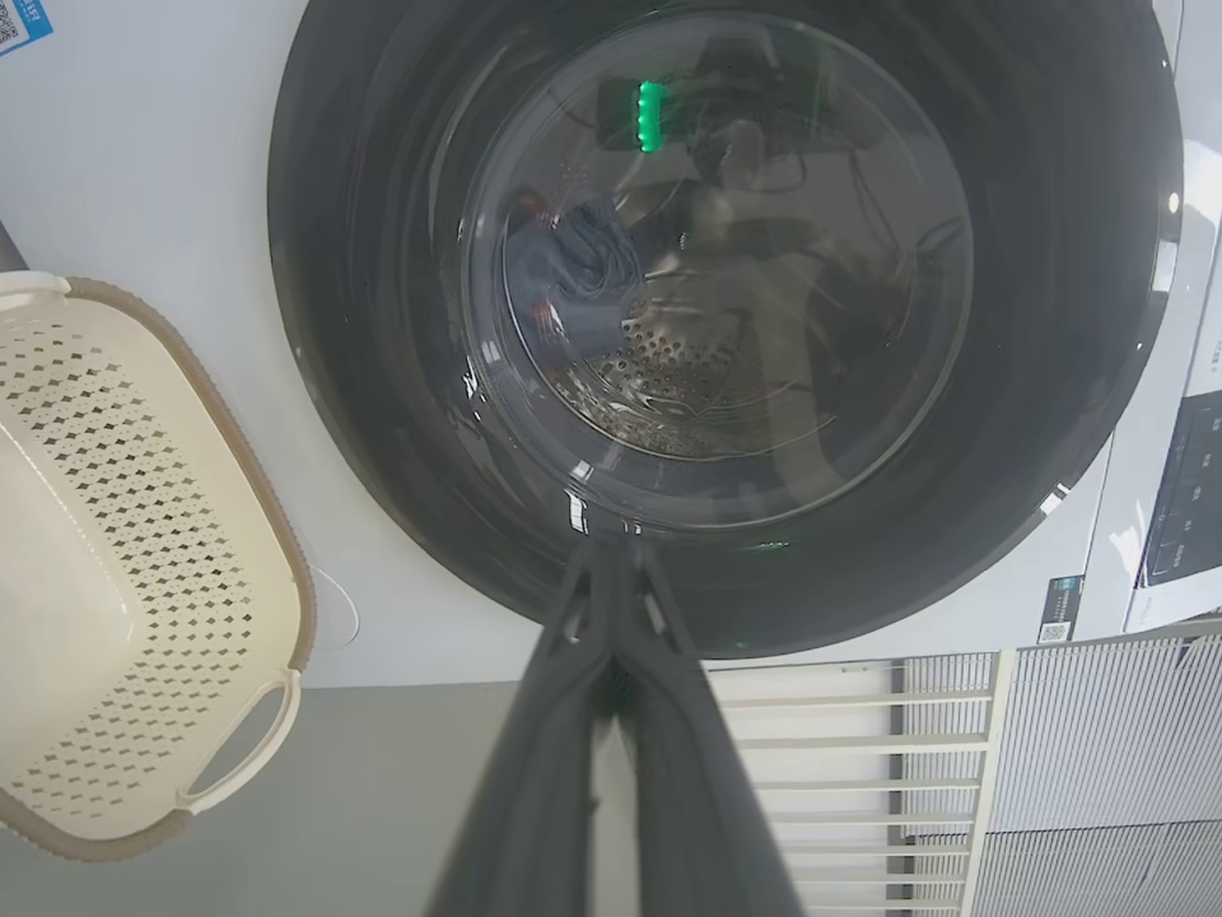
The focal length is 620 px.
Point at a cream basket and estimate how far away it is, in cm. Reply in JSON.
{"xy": [32, 548], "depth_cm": 40.7}
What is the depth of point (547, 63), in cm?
31.1
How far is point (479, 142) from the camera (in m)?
0.328
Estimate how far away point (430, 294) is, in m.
0.364
